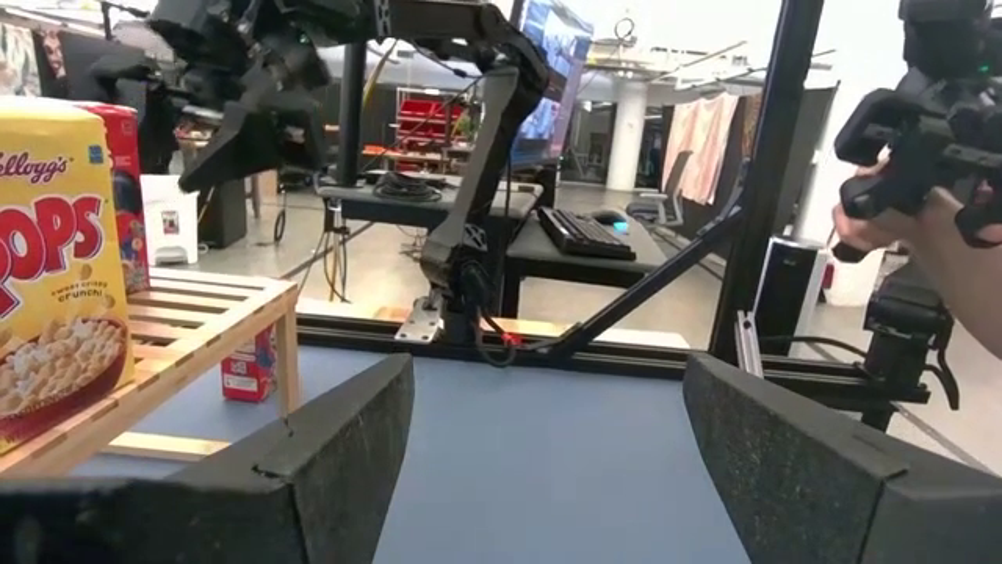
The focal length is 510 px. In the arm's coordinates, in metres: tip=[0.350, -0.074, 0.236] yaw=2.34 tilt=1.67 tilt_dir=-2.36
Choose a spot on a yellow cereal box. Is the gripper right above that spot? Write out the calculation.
Yellow cereal box: at (64, 314)
Spot straight below the gripper: below the image
Gap right in the image ≈ -0.185 m
Gap up in the image ≈ 0.090 m
Image right, in the arm's axes = (cos(yaw), sin(yaw)) = (cos(2.34), sin(2.34)) = (-0.696, 0.718)
Image up, in the arm's axes = (-sin(yaw), cos(yaw)) = (-0.718, -0.696)
Move = gap right · image right + gap up · image up = -0.185 · (-0.696, 0.718) + 0.090 · (-0.718, -0.696) = (0.064, -0.195) m
Goal = tip + move = (0.350, -0.074) + (0.064, -0.195) = (0.414, -0.269) m
Distance to move = √(0.064² + (-0.195)²) = 0.205 m
Lined up (within 0.02 m)? 0.205 ≥ 0.02, so no
